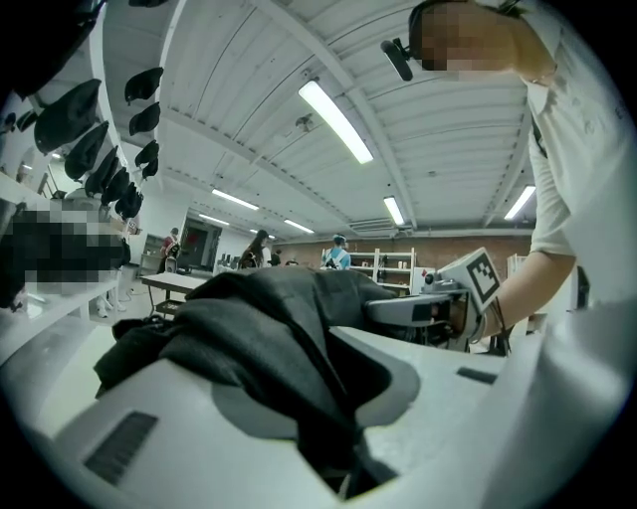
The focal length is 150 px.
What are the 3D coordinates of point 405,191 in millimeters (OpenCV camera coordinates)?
(1595, -1135, 2375)

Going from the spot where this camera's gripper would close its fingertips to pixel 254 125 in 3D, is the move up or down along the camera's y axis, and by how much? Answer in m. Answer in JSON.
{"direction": "up", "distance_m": 1.905}

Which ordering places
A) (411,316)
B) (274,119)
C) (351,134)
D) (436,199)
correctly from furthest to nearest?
(436,199) → (274,119) → (351,134) → (411,316)

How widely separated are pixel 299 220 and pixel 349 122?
12.125ft

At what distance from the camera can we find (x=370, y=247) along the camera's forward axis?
4531 mm

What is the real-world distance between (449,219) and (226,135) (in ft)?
17.304

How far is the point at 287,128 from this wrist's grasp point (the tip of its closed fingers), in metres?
2.471

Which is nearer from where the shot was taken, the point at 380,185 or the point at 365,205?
the point at 380,185

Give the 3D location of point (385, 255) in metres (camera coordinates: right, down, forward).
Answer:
(1.920, 0.063, 4.007)

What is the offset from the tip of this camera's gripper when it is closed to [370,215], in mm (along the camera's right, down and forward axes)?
(1509, -1157, 3960)

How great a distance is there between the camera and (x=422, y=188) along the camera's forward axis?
2.447 metres

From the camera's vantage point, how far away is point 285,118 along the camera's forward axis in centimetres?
156.4

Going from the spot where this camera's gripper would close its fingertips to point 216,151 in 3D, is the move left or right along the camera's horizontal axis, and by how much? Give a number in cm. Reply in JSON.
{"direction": "left", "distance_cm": 187.4}

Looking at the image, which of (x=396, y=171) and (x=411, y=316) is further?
(x=396, y=171)

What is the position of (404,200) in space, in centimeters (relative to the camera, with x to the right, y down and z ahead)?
(172.8, -106.5, 264.2)

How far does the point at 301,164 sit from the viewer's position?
2477 mm

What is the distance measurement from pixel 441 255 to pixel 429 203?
61.38 inches

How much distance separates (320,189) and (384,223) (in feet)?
6.773

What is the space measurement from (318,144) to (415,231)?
3.457 meters

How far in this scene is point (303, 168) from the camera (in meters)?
2.594

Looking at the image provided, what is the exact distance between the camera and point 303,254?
5.105 m

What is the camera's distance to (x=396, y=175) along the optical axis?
79.14 inches

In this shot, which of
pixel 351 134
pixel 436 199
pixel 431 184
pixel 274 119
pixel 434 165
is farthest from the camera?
pixel 436 199

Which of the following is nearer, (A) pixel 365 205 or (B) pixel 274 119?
(B) pixel 274 119

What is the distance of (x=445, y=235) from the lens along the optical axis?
131.38 inches

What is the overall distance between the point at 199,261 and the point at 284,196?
391.1cm

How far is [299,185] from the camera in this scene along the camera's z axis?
3052 millimetres
